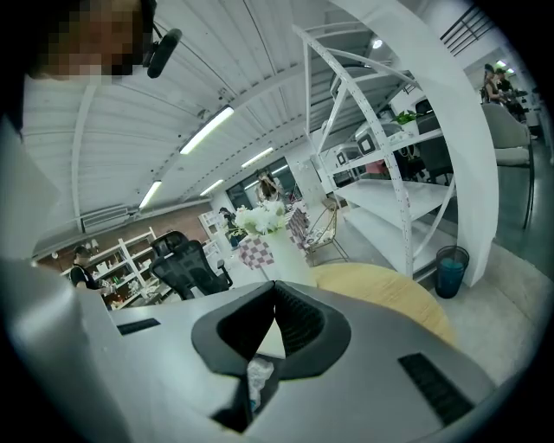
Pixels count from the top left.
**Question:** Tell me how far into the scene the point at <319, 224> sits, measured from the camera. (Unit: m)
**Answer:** 3.06 m.

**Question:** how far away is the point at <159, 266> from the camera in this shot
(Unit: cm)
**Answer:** 85 cm.

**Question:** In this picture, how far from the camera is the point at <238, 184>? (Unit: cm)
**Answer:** 472 cm.

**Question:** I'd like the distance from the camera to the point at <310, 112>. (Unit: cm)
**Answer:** 137 cm.

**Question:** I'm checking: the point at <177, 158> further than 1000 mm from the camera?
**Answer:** Yes.

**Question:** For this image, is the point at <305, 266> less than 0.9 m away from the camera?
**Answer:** Yes.

